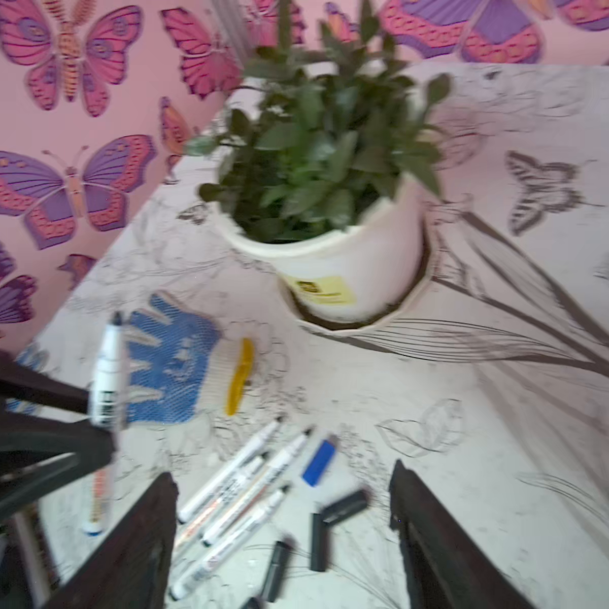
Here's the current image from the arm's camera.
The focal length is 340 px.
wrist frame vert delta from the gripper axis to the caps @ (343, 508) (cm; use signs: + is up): -16.3
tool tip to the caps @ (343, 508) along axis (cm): 10.2
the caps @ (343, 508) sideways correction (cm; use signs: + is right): 4.8
